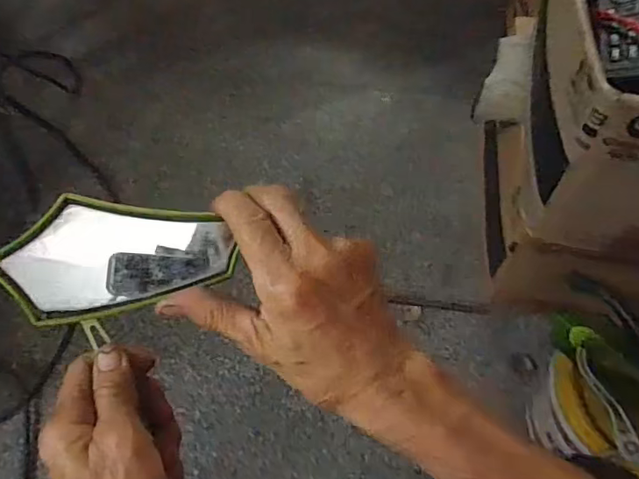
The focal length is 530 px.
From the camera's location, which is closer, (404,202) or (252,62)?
(404,202)

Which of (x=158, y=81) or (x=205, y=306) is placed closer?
(x=205, y=306)

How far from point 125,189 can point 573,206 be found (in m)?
0.74

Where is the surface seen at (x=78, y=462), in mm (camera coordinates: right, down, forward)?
(-118, 106, 253)

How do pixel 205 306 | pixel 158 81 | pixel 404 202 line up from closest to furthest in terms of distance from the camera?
1. pixel 205 306
2. pixel 404 202
3. pixel 158 81

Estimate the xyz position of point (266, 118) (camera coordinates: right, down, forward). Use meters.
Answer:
(-0.118, -0.261, 1.085)

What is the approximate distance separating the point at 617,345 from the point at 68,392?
0.60 metres

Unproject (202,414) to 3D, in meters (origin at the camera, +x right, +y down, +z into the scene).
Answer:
(-0.176, 0.247, 0.776)

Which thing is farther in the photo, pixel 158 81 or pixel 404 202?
pixel 158 81

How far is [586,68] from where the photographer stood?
48.9cm

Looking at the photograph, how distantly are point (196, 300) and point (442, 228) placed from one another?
714mm

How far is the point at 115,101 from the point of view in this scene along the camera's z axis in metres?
1.07

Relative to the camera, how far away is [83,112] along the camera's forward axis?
3.384ft

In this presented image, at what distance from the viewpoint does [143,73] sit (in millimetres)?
1132

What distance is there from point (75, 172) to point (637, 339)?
2.957 ft

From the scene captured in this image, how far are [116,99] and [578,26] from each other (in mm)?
891

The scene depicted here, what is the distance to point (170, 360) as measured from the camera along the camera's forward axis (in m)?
0.80

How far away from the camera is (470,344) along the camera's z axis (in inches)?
34.41

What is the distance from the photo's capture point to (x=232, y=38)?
125.2cm

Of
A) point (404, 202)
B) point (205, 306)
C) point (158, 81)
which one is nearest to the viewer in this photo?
point (205, 306)

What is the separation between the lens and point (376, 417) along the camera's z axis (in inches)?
11.27

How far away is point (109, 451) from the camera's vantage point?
0.26m

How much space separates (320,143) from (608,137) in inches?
24.10
